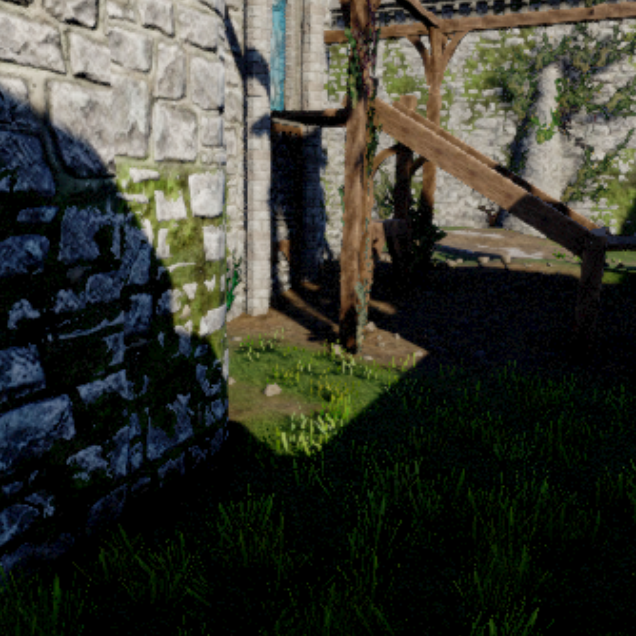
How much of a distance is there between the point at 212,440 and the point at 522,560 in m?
4.14

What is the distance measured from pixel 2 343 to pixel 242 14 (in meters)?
12.1

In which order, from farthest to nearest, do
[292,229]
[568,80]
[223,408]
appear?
1. [568,80]
2. [292,229]
3. [223,408]

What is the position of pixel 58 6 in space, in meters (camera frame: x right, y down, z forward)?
(-2.16, -2.58, 5.08)

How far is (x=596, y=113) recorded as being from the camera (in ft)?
115

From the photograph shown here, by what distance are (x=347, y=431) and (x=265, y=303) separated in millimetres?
7420

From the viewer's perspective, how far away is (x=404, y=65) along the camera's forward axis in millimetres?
39343

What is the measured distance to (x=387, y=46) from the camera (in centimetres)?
3957

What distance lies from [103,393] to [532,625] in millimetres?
4340

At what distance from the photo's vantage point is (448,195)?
3963 cm

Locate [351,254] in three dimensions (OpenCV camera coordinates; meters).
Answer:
(0.70, -1.34, 12.95)

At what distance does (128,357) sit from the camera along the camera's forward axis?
249 inches

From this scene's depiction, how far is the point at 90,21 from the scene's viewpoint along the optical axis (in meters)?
5.41

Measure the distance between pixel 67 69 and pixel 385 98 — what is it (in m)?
37.6

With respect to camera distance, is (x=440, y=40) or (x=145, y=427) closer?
(x=145, y=427)

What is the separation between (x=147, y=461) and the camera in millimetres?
6786

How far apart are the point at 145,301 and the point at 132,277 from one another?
0.35 m

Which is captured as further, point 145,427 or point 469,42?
point 469,42

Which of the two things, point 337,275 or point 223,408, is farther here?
point 337,275

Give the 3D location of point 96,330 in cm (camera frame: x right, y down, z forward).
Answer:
(-216, 12, 586)

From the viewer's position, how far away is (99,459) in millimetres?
6096

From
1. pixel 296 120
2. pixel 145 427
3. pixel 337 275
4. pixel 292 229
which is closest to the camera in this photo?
pixel 145 427

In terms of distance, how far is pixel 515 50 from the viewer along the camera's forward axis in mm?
36501
